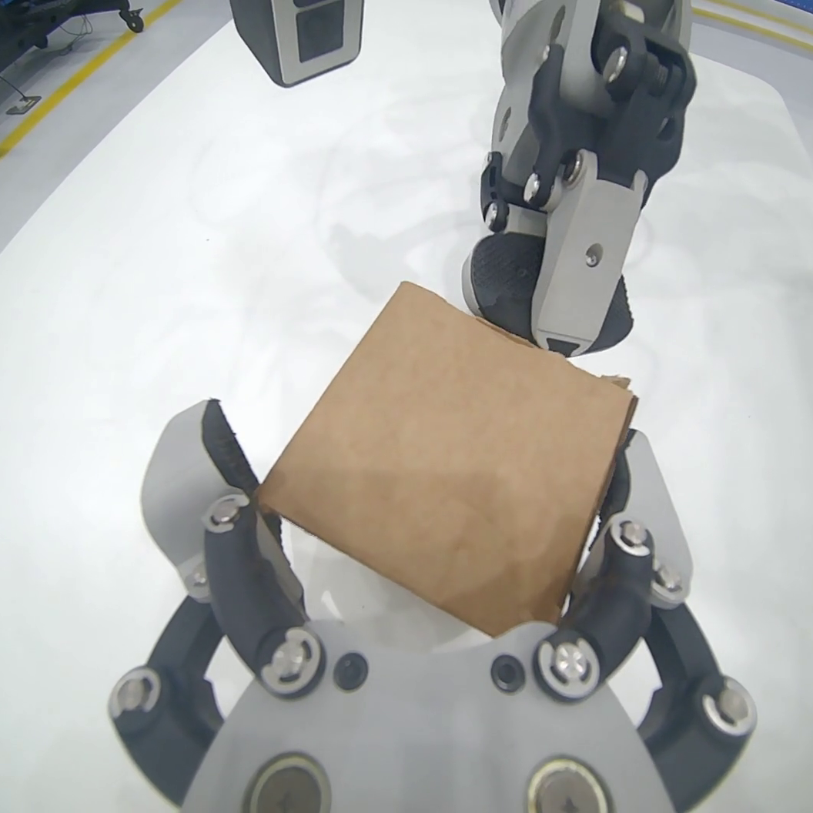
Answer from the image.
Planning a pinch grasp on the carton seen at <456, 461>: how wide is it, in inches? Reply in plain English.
The width of the carton seen at <456, 461> is 3.3 inches.

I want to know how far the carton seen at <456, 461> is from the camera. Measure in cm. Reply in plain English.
From the viewpoint of this photo, the carton seen at <456, 461> is 10.1 centimeters away.

